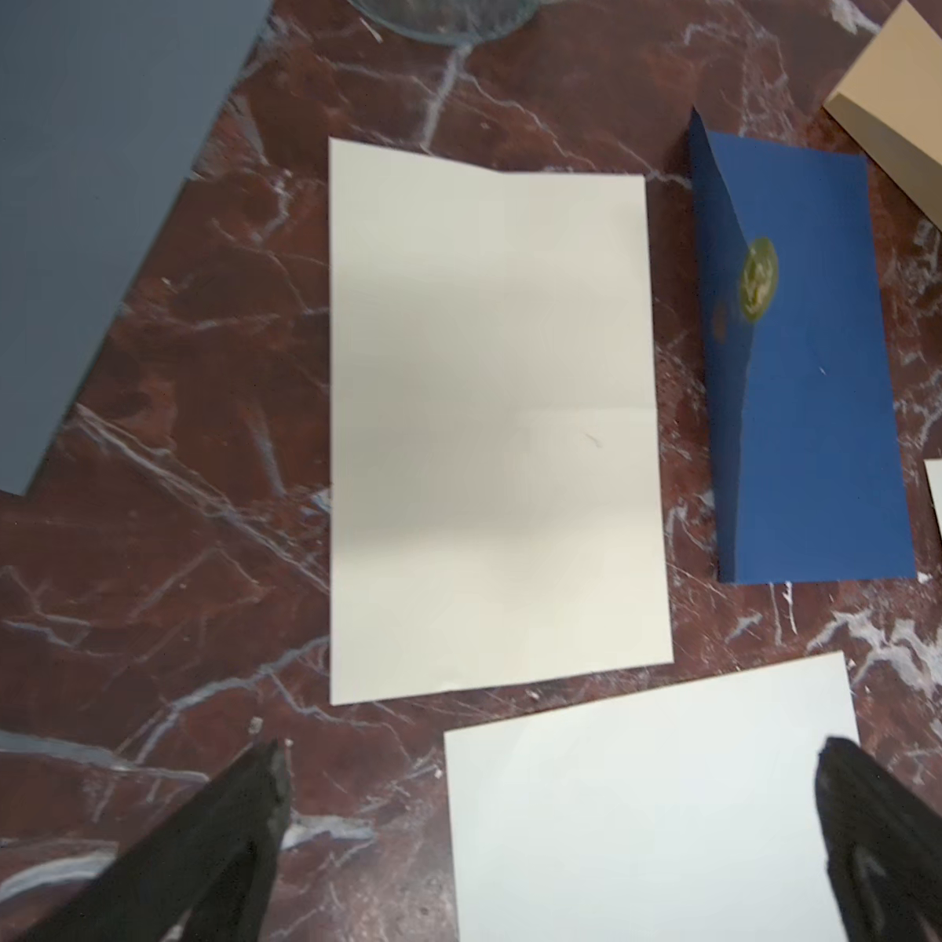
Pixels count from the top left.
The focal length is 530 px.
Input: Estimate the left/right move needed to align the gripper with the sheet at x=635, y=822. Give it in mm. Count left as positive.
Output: -35
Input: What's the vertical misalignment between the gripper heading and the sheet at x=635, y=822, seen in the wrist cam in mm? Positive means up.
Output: -132
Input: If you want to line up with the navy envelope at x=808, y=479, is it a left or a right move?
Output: right
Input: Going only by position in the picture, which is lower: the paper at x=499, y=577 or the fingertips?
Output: The fingertips
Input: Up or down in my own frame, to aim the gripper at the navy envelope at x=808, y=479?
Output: down
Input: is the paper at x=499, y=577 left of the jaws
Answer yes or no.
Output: Yes
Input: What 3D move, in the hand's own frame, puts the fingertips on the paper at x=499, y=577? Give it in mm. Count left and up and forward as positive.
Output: (21, -48, 114)
